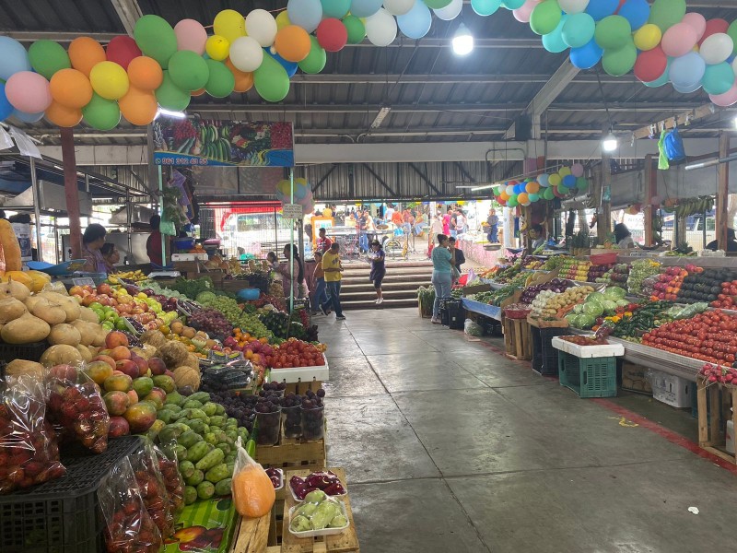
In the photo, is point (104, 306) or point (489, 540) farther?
point (104, 306)

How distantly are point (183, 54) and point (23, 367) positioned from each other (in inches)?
137

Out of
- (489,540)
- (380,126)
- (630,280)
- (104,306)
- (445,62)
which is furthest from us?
(380,126)

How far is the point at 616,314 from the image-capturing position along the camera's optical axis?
6973 mm

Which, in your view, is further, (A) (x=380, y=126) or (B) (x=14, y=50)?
(A) (x=380, y=126)

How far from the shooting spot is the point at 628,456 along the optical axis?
445cm

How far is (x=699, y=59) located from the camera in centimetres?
575

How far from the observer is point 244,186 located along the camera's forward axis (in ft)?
38.4

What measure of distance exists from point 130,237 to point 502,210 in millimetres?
16385

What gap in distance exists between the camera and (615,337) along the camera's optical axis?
250 inches

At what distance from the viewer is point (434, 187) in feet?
55.1

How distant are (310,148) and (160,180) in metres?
6.40

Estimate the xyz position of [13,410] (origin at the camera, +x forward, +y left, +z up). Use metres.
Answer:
(1.73, 1.14, -0.43)

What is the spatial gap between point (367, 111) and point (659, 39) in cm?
800

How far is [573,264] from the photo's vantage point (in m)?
9.45

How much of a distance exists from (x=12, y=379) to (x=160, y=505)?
0.69 m

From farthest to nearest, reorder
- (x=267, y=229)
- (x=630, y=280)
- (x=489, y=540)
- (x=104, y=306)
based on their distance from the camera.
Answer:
1. (x=267, y=229)
2. (x=630, y=280)
3. (x=104, y=306)
4. (x=489, y=540)

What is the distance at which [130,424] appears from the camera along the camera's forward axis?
2.31 metres

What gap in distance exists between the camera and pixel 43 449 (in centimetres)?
173

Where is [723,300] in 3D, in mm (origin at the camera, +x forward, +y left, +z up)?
(5949, -3942, -261)

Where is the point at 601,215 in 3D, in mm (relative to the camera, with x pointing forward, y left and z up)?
(10586, -4594, 1210)

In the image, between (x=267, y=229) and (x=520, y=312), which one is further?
(x=267, y=229)

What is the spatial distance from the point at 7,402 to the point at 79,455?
13.3 inches
